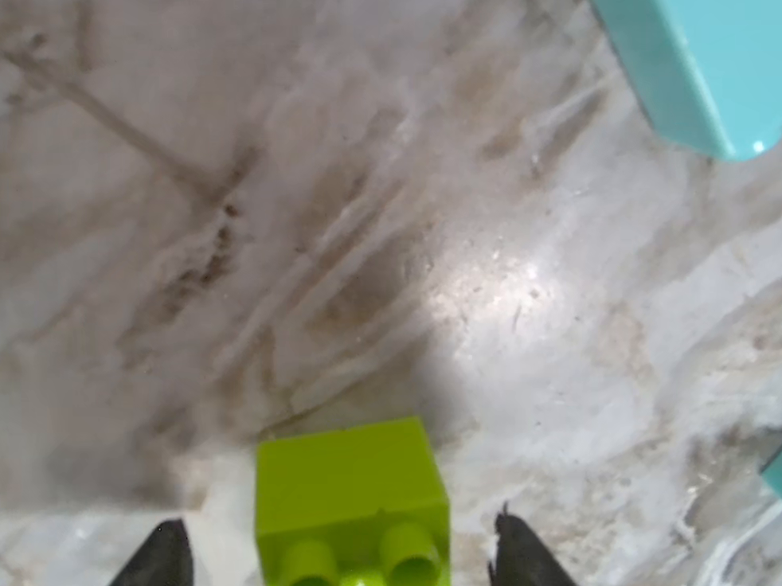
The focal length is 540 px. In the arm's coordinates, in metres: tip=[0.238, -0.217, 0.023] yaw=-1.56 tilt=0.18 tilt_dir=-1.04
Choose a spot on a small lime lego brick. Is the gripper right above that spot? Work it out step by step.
Small lime lego brick: pixel (349, 488)
Going straight down, the gripper lands at: (344, 545)
Error right in the picture ≈ 0.000 m
Error up in the picture ≈ 0.013 m
Picture right, in the arm's axes = (cos(yaw), sin(yaw)) = (cos(-1.56), sin(-1.56)) = (0.011, -1.000)
Picture up, in the arm's axes = (-sin(yaw), cos(yaw)) = (1.000, 0.011)
Move = error right × picture right + error up × picture up = 0.000 × (0.011, -1.000) + 0.013 × (1.000, 0.011) = (0.013, 0.000) m
New position = tip + move = (0.238, -0.217) + (0.013, 0.000) = (0.251, -0.217) m
Distance to move = √(0.013² + 0.000²) = 0.013 m
Lined up (within 0.02 m)? 0.013 < 0.02, so yes
